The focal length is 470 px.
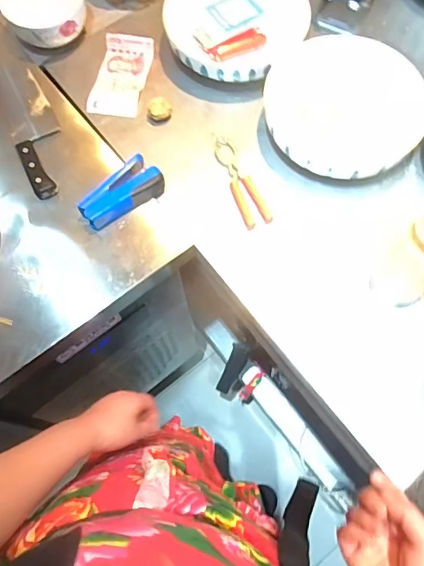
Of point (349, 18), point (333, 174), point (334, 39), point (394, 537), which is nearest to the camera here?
point (394, 537)

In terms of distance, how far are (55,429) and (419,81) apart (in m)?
0.670

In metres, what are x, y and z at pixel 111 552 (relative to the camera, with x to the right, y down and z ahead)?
(-0.049, 0.132, 0.229)

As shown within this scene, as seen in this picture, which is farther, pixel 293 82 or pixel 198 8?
pixel 198 8

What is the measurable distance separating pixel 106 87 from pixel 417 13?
57.3 centimetres

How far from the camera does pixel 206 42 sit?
0.768m

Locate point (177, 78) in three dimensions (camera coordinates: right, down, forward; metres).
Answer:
(-0.057, -0.341, 0.801)

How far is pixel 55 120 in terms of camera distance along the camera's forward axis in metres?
0.756

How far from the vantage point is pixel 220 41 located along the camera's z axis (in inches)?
30.37

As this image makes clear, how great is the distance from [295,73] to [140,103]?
9.74 inches

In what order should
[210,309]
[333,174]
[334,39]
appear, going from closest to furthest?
[333,174] → [334,39] → [210,309]

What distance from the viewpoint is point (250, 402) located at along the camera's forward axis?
4.317 feet

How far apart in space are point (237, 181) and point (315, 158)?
115mm

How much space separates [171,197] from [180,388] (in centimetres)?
80.2

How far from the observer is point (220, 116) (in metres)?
0.768

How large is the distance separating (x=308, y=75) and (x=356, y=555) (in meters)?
0.616

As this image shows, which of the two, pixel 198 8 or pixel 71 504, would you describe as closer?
pixel 71 504

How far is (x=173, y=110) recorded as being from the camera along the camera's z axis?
770mm

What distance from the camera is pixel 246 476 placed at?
1.291 meters

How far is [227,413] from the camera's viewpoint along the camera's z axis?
1.332 m

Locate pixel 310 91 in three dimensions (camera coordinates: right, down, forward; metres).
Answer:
(0.142, -0.277, 0.688)

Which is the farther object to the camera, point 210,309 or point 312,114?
point 210,309

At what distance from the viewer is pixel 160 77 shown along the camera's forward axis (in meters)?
0.797
